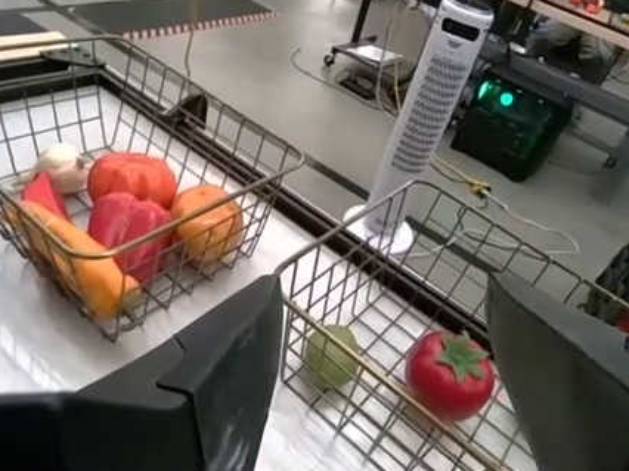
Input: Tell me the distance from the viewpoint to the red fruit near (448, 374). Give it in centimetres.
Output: 37.5 cm.
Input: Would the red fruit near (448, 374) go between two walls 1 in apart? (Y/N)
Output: N.
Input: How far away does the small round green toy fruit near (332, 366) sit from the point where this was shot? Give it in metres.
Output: 0.385 m.
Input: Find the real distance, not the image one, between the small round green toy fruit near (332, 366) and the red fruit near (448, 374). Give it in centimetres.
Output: 9.1 cm.
